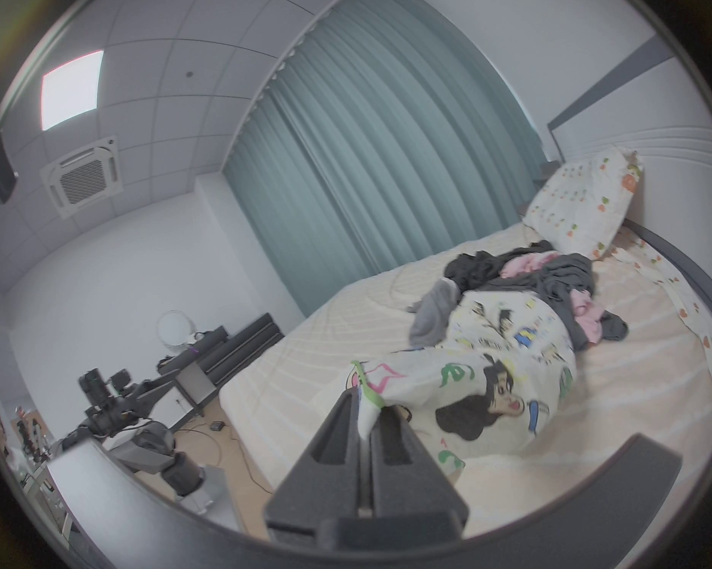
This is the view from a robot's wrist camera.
Prompt: The spot at pixel (x=429, y=230) is how far from the spot at pixel (x=240, y=243)? Use m. Answer in JSON.
Response: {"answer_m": 2.55}

Prompt: How far into the scene is the spot at pixel (x=392, y=256), counting from the camera? Use m. Answer in JSON.
Response: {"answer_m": 1.81}

Prompt: Say whether the spot at pixel (x=240, y=243) sits closer to the lens than the spot at pixel (x=256, y=445) does. Answer in JSON.
Response: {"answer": false}

